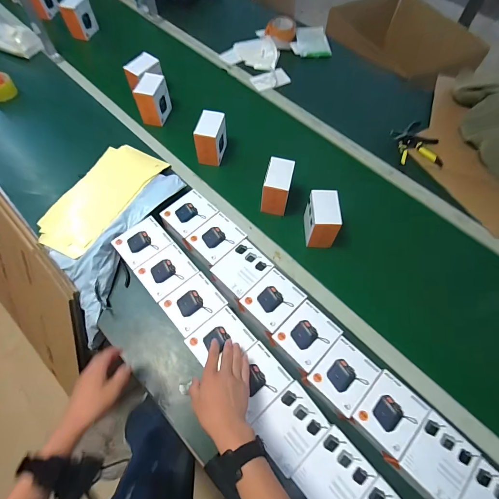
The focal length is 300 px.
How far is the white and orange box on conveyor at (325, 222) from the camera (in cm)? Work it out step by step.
Edges: (322, 189), (322, 248)
Real span ≈ 14.3 cm
Apparent span = 248 - 189 = 59 px
Distance = focal length · real span / apparent span = 300 · 14.3 / 59 = 72.7 cm
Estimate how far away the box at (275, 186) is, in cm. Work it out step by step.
Edges: (282, 158), (270, 214)
Real span ≈ 14.7 cm
Apparent span = √((282 - 270)² + (214 - 158)²) = 57 px
Distance = focal length · real span / apparent span = 300 · 14.7 / 57 = 77.4 cm
